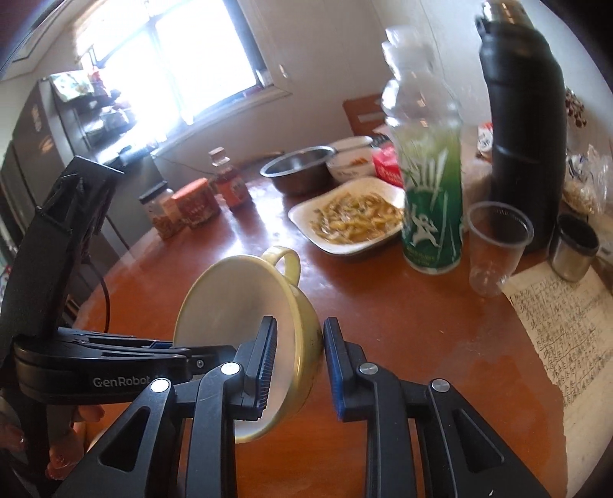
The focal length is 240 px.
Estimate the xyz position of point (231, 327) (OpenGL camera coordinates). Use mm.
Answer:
(-51, -47, -161)

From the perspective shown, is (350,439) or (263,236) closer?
(350,439)

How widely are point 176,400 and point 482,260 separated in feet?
0.754

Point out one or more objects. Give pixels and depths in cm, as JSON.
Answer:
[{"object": "green bottle", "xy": [429, 199], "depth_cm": 17.6}]

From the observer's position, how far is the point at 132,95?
816 millimetres

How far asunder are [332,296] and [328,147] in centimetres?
38.4

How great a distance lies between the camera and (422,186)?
0.566 feet

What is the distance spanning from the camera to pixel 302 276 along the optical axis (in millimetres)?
293

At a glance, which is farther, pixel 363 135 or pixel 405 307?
pixel 363 135

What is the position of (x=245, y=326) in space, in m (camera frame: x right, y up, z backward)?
(-0.040, -0.045, -0.157)

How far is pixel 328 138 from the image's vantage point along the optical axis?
3.974 feet

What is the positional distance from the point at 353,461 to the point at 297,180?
451 mm

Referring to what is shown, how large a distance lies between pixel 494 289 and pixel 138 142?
1431 mm

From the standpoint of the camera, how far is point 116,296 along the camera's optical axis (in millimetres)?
438

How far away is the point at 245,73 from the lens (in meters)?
1.018

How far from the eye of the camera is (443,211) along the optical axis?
0.574 feet

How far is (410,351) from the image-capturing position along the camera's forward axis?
17.6 cm

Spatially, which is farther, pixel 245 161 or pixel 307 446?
pixel 245 161
